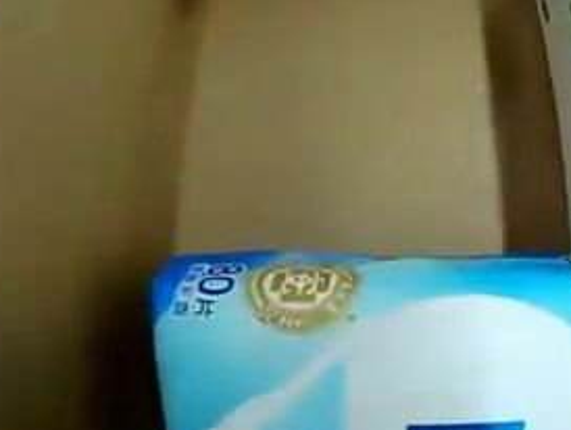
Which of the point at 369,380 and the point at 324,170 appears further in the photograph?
the point at 324,170

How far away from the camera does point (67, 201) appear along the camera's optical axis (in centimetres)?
8.7

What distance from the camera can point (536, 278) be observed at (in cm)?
6.5

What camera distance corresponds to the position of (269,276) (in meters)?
0.079

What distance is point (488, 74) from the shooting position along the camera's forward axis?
0.123 m

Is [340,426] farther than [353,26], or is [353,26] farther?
[353,26]

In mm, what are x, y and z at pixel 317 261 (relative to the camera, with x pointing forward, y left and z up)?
(80, -6, -9)

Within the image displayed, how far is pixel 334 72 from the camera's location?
0.133 m

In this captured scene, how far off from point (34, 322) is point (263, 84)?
0.316 ft

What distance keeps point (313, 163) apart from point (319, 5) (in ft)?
0.189

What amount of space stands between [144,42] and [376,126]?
72mm

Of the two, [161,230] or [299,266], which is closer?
[299,266]

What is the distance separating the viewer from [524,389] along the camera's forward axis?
0.054m

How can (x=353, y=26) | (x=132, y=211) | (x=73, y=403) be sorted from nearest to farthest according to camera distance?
(x=73, y=403) < (x=132, y=211) < (x=353, y=26)

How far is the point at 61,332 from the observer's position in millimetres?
81

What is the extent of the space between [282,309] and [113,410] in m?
0.057

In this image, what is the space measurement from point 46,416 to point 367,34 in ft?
0.445

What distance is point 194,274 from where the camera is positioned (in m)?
0.084

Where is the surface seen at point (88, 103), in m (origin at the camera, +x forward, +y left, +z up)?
(0.092, 0.046, 0.026)

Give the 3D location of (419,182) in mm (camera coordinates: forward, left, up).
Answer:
(121, -38, 10)

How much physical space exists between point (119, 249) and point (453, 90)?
104mm

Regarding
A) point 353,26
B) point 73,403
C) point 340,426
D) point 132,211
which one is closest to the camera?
point 340,426

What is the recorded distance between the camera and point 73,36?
0.084 metres
